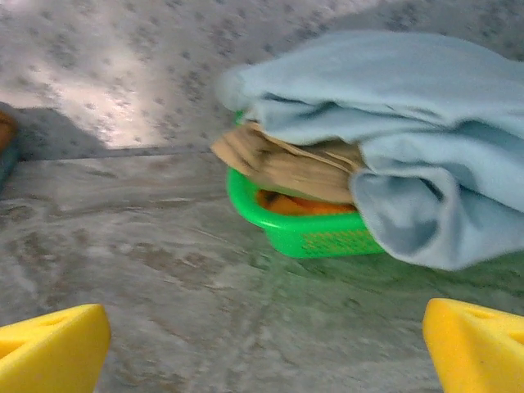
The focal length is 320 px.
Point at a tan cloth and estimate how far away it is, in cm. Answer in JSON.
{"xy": [286, 168], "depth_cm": 30.3}
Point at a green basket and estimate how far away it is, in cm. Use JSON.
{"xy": [303, 229], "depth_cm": 26.6}
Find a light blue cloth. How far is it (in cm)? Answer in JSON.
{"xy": [393, 106], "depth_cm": 23.9}
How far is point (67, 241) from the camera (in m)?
0.400
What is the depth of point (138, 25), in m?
0.420
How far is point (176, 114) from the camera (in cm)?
50.3
